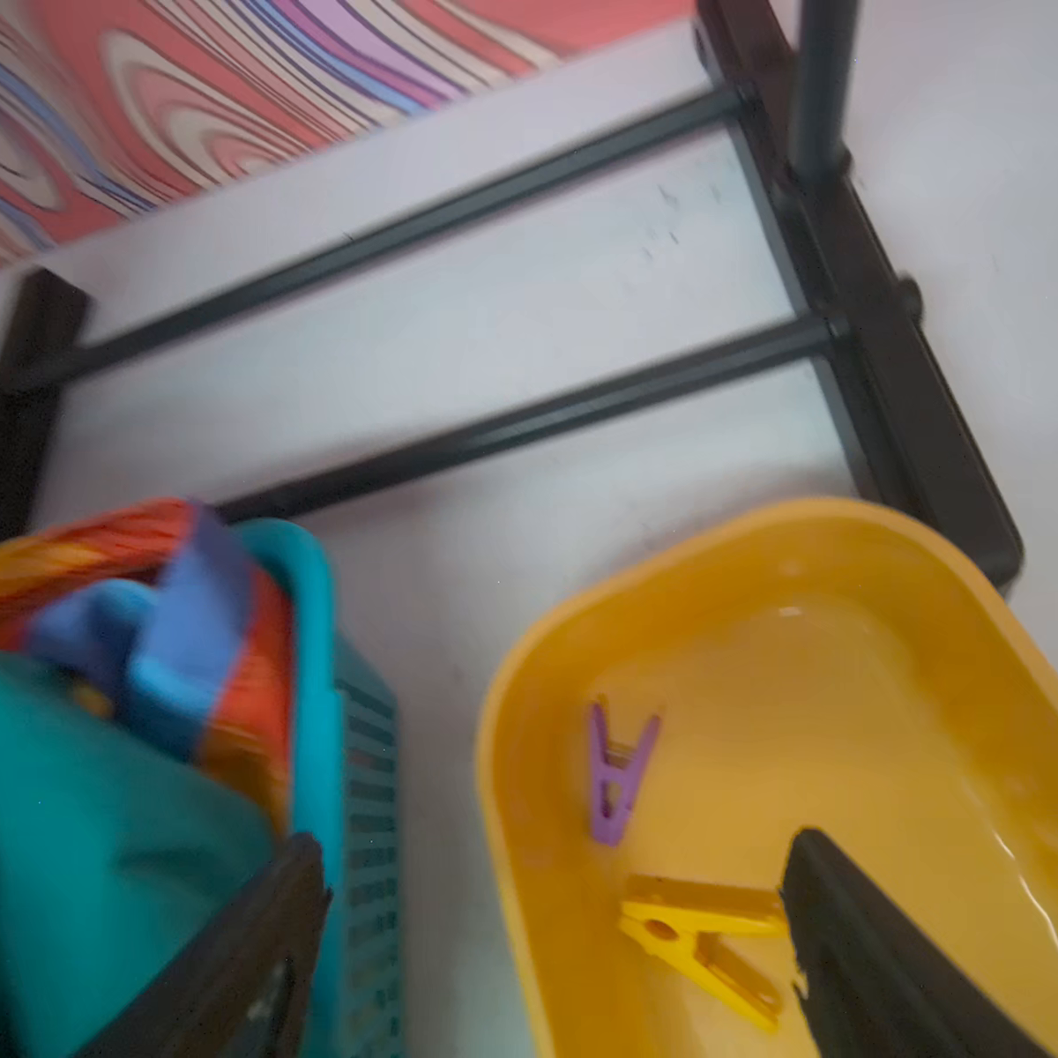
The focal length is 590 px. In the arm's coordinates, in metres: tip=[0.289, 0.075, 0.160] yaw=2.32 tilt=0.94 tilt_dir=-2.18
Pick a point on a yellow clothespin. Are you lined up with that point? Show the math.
Yellow clothespin: pixel (706, 944)
Going straight down, the gripper lands at: (668, 846)
Error right in the image ~ 0.012 m
Error up in the image ~ -0.030 m
Image right, in the arm's axes = (cos(yaw), sin(yaw)) = (cos(2.32), sin(2.32)) = (-0.681, 0.732)
Image up, in the arm's axes = (-sin(yaw), cos(yaw)) = (-0.732, -0.681)
Move = error right * image right + error up * image up = 0.012 * (-0.681, 0.732) + (-0.030) * (-0.732, -0.681) = (0.014, 0.029) m
Target = tip + move = (0.289, 0.075) + (0.014, 0.029) = (0.303, 0.104) m
Length of the move = sqrt(0.014**2 + 0.029**2) = 0.032 m
Lined up (within 0.02 m)? 0.032 >= 0.02, so no
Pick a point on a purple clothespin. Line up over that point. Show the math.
Purple clothespin: pixel (617, 779)
Going straight down, the gripper lands at: (668, 846)
Error right in the image ~ -0.018 m
Error up in the image ~ 0.022 m
Image right, in the arm's axes = (cos(yaw), sin(yaw)) = (cos(2.32), sin(2.32)) = (-0.681, 0.732)
Image up, in the arm's axes = (-sin(yaw), cos(yaw)) = (-0.732, -0.681)
Move = error right * image right + error up * image up = -0.018 * (-0.681, 0.732) + 0.022 * (-0.732, -0.681) = (-0.004, -0.028) m
Target = tip + move = (0.289, 0.075) + (-0.004, -0.028) = (0.285, 0.047) m
Length of the move = sqrt((-0.004)**2 + (-0.028)**2) = 0.028 m
Lined up before moving (within 0.02 m)? 0.028 >= 0.02, so no
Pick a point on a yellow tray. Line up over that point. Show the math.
Yellow tray: pixel (1017, 695)
Going straight down, the gripper lands at: (668, 846)
Error right in the image ~ 0.112 m
Error up in the image ~ 0.039 m
Image right, in the arm's axes = (cos(yaw), sin(yaw)) = (cos(2.32), sin(2.32)) = (-0.681, 0.732)
Image up, in the arm's axes = (-sin(yaw), cos(yaw)) = (-0.732, -0.681)
Move = error right * image right + error up * image up = 0.112 * (-0.681, 0.732) + 0.039 * (-0.732, -0.681) = (-0.105, 0.055) m
Target = tip + move = (0.289, 0.075) + (-0.105, 0.055) = (0.184, 0.130) m
Length of the move = sqrt((-0.105)**2 + 0.055**2) = 0.119 m
Lined up before moving (within 0.02 m)? 0.119 >= 0.02, so no
